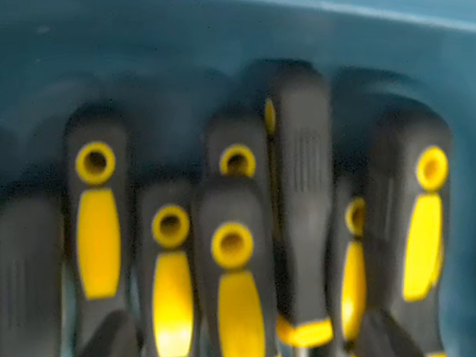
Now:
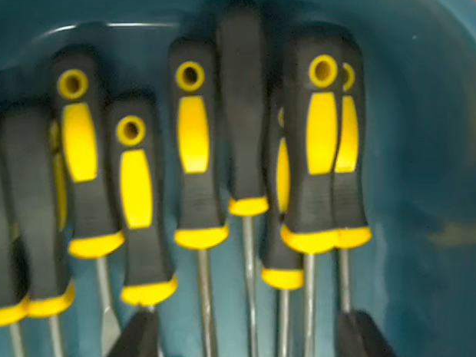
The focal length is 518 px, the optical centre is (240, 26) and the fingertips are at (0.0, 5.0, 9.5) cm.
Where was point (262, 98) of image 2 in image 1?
[328, 193]
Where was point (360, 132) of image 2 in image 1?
[449, 241]
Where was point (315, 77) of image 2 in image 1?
[423, 177]
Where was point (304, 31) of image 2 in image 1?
[404, 115]
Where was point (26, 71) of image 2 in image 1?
[22, 133]
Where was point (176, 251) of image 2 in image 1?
out of view
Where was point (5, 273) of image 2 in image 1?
out of view
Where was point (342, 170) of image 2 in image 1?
[432, 291]
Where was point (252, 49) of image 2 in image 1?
[319, 130]
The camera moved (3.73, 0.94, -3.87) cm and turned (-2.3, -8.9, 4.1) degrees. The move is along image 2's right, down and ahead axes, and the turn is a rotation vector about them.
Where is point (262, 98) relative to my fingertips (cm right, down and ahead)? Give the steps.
In image 1: (328, 193)
Lens distortion: small
With the camera's turn undone = (328, 193) rotated by (2.3, 8.9, -4.1) degrees = (424, 167)
Disparity in x = 424 − 262 = 162 px
Pixels from centre = 424 − 240 = 184 px
Depth = (focal length × move right − pixels from centre × move ahead) ÷ disparity = (518 × 3.73 − 184 × (-3.87)) ÷ 162 = (1932.14 − (-712.08)) ÷ 162 = 2644.22 ÷ 162 = 16.3 cm
Right of the camera ≈ 0.7 cm
Down from the camera ≈ 2.1 cm
Offset = (right, down, depth) − fingertips = (0.7, 2.1, 16.3) − (0.0, 5.0, 9.5) = (0.7, -2.9, 6.8) cm
Would closing now pinch that exact spot? no
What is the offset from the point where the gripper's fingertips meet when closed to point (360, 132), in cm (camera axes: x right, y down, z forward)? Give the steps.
In image 1: (449, 241)
Lens distortion: small
With the camera's turn undone = (449, 241) rotated by (2.3, 8.9, -4.1) degrees = (561, 214)
Disparity in x = 561 − 360 = 201 px
Pixels from centre = 561 − 240 = 321 px
Depth = (focal length × move right − pixels from centre × move ahead) ÷ disparity = (518 × 3.73 − 321 × (-3.87)) ÷ 201 = (1932.14 − (-1242.27)) ÷ 201 = 3174.41 ÷ 201 = 15.8 cm
Right of the camera ≈ 3.7 cm
Down from the camera ≈ 3.0 cm
Offset = (right, down, depth) − fingertips = (3.7, 3.0, 15.8) − (0.0, 5.0, 9.5) = (3.7, -2.0, 6.3) cm
Would closing now pinch that exact spot? no
